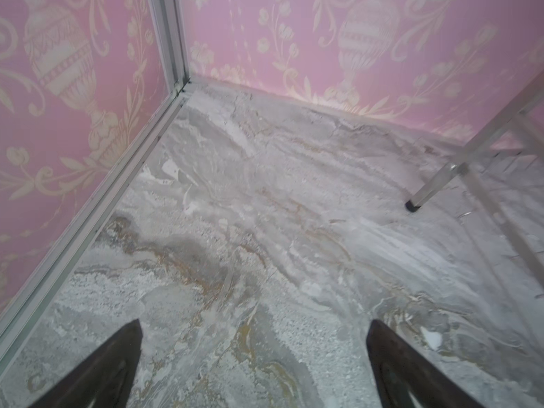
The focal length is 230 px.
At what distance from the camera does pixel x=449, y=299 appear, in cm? It's roughly 28 cm from the lens.
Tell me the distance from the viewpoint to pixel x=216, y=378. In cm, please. I'd estimate 21 cm.
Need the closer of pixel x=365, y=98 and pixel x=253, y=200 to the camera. Pixel x=253, y=200 is nearer the lens.
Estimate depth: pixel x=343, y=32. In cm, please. Approximately 37 cm.
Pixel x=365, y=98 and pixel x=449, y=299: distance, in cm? The distance is about 33 cm.
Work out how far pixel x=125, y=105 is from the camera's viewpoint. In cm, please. Close to 35 cm.
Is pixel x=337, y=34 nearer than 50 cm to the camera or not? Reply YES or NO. YES
